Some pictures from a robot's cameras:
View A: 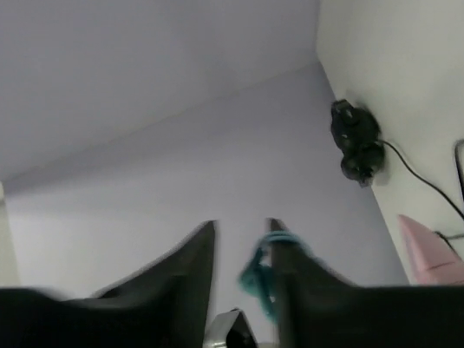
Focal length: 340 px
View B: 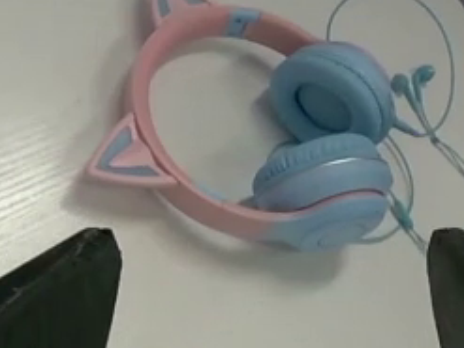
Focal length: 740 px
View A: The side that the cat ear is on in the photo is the right.
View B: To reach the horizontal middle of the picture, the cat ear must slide right.
